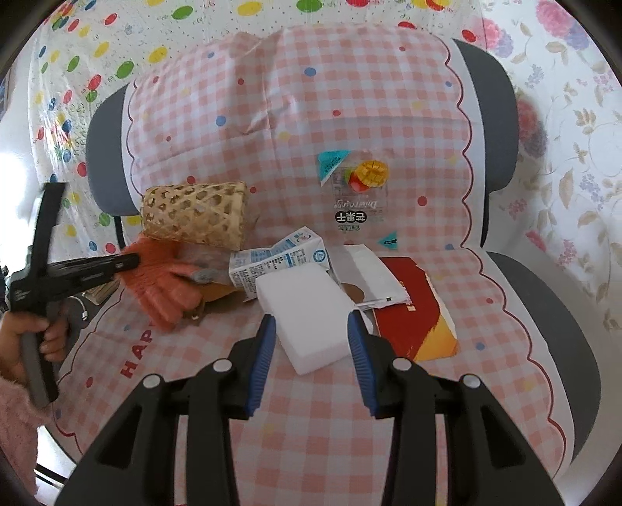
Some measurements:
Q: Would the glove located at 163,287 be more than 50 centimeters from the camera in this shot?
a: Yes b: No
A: b
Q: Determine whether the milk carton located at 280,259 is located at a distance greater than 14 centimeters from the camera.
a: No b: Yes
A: b
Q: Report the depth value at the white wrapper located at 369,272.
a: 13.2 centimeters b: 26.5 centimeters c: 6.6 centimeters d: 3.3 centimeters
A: b
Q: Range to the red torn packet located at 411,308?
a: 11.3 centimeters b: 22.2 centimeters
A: b
